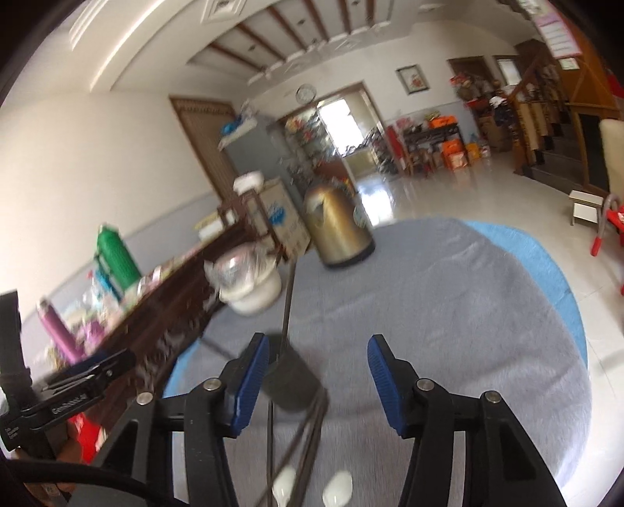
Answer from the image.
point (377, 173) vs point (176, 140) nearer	Point (176, 140)
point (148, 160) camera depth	1.53 m
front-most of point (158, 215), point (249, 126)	Point (158, 215)
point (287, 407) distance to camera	0.29 m
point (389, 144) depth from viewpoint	3.52 m
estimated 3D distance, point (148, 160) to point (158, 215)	0.54 m
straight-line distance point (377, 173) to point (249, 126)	2.67 m
